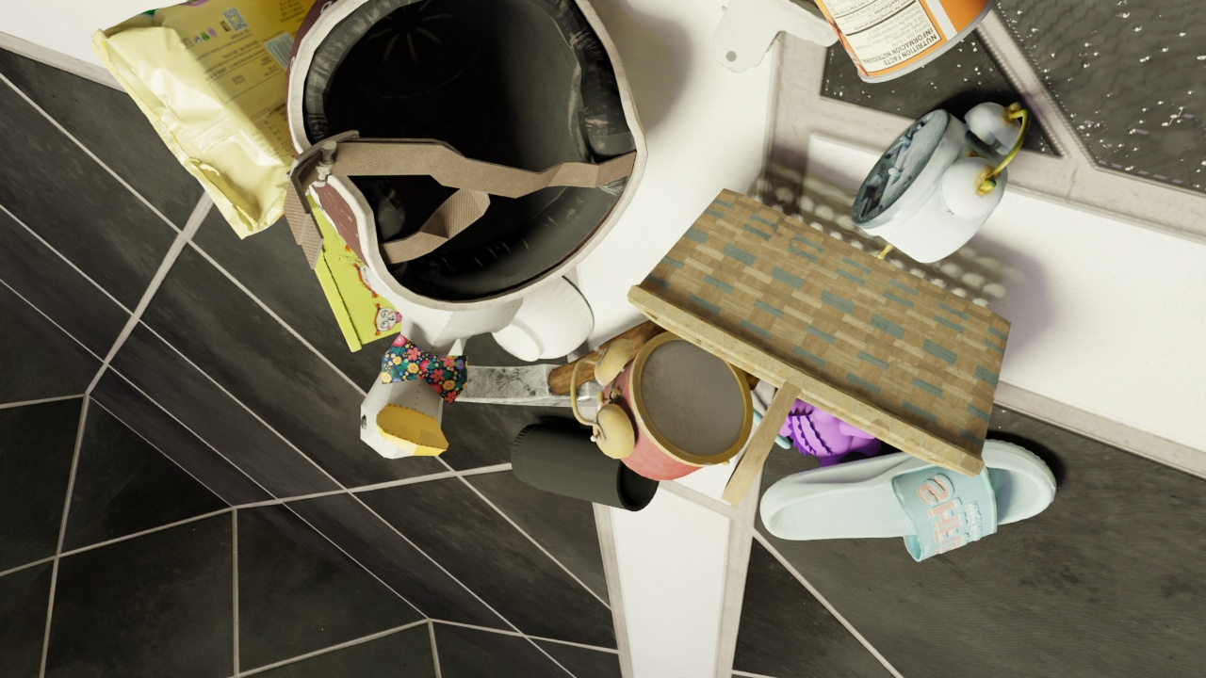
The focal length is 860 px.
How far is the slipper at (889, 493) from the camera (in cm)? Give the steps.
Edges: (762, 524), (1055, 485)
True size across the line of sight: about 25.5 cm
Size in pixels = sqrt((1055 - 762)^2 + (524 - 485)^2) = 296 px
Depth = focal length * true size / size in pixels = 860 * 25.5 / 296 = 74.1 cm
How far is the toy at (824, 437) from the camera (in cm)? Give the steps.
Edges: (790, 410), (876, 453)
True size across the line of sight: about 8.8 cm
Size in pixels = sqrt((876 - 790)^2 + (453 - 410)^2) = 96 px
Depth = focal length * true size / size in pixels = 860 * 8.8 / 96 = 78.8 cm
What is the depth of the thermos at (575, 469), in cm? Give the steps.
Edges: (513, 443), (658, 484)
True size across the line of sight: about 18.7 cm
Size in pixels = sqrt((658 - 513)^2 + (484 - 443)^2) = 151 px
Depth = focal length * true size / size in pixels = 860 * 18.7 / 151 = 106.5 cm
